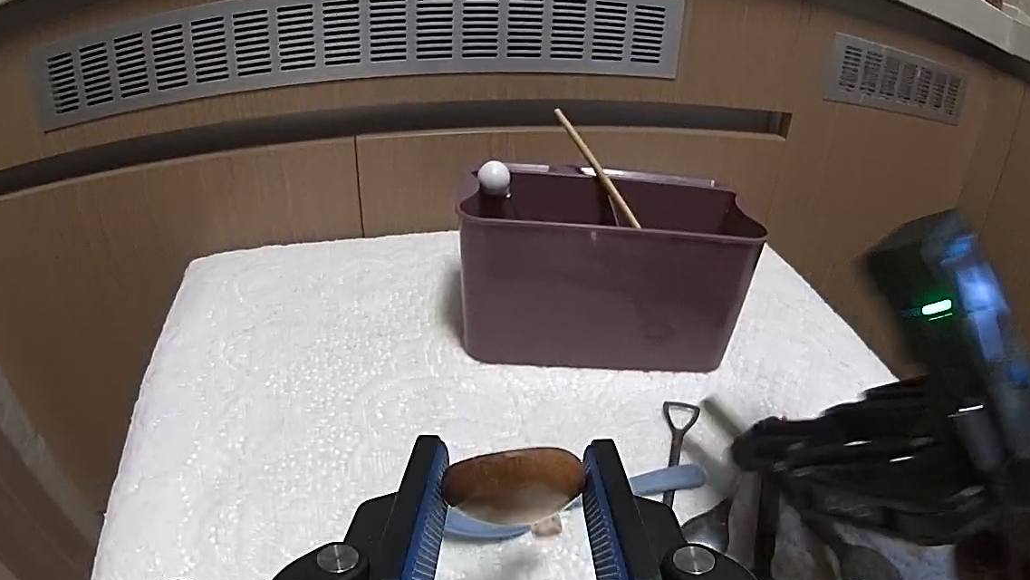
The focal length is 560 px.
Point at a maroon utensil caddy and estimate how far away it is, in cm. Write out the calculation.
Position in the image: (557, 286)
Edges: (461, 261), (751, 276)
Span in pixels = sqrt((751 - 461)**2 + (276 - 261)**2) = 290 px
Real span ~ 17.7 cm
Depth = focal length * real span / span in pixels = 560 * 17.7 / 290 = 34.2 cm
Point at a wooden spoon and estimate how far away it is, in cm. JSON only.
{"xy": [517, 487], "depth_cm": 10.3}
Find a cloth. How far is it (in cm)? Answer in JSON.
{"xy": [295, 377], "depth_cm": 33.9}
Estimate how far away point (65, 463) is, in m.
0.572
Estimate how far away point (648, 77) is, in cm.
46.6
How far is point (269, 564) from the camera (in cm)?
23.1
